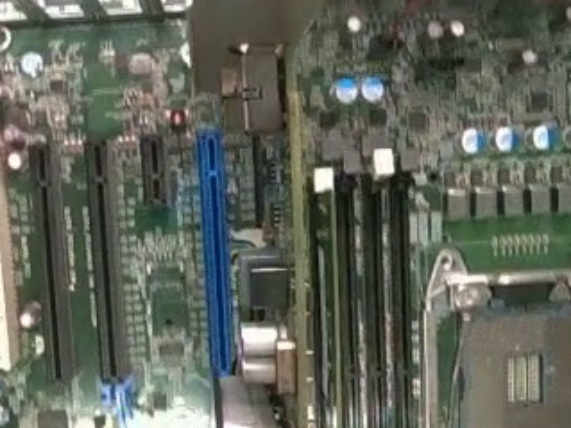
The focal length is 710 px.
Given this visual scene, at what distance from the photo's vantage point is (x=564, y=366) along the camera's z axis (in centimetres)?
27.9

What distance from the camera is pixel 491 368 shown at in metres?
0.276

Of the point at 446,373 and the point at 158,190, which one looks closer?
the point at 158,190

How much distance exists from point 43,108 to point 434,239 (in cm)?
15.4

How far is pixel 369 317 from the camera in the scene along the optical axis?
27.1cm

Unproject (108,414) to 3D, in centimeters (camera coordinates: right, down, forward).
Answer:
(-6.8, 7.7, 26.3)

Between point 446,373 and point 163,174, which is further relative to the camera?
point 446,373

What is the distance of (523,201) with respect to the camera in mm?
273

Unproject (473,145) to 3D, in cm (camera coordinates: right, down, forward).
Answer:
(6.7, -2.4, 26.4)

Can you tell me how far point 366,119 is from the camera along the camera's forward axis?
26.8cm

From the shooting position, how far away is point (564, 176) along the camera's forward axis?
277 millimetres

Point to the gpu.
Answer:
(265, 289)

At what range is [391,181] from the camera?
0.267 metres

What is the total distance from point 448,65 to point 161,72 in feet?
0.338

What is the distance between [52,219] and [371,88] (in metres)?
0.125

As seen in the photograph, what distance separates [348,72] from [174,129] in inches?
2.66

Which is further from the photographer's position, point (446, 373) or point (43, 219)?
point (446, 373)

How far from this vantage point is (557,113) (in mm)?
276
